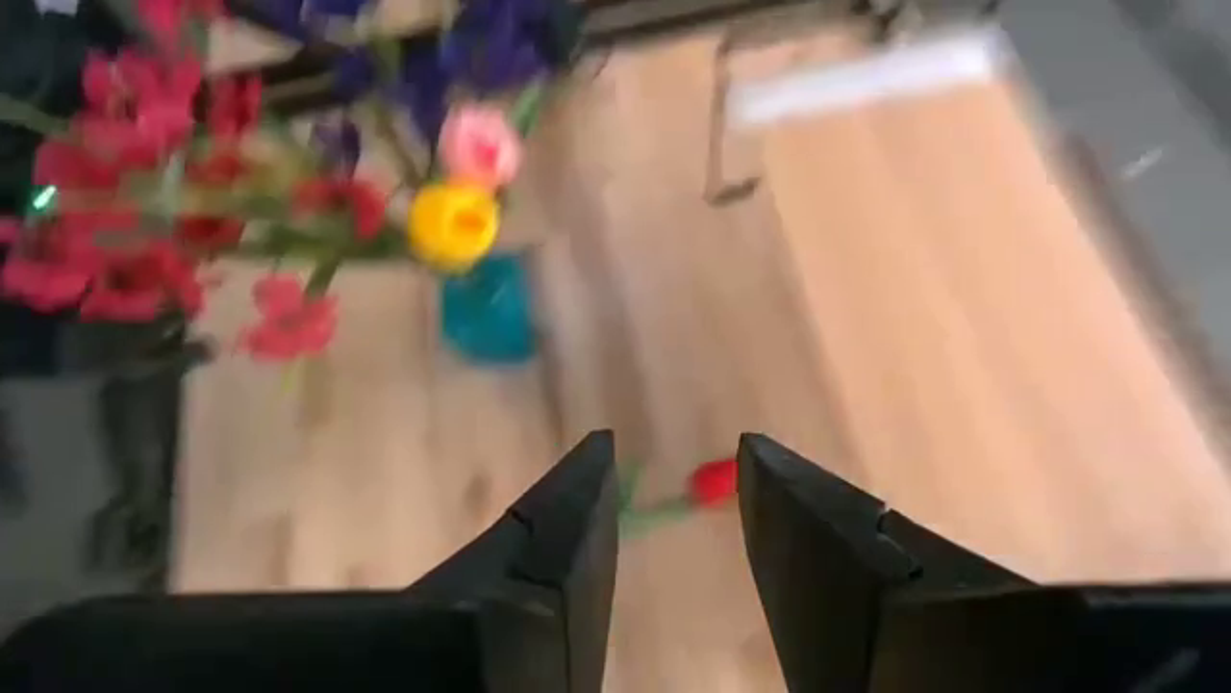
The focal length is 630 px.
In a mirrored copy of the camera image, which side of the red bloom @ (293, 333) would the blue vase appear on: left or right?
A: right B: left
B: left
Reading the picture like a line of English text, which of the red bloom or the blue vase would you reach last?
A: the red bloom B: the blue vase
B: the blue vase
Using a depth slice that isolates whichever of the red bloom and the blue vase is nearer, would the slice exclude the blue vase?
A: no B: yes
B: yes
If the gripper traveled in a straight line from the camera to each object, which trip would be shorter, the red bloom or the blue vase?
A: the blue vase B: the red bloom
B: the red bloom
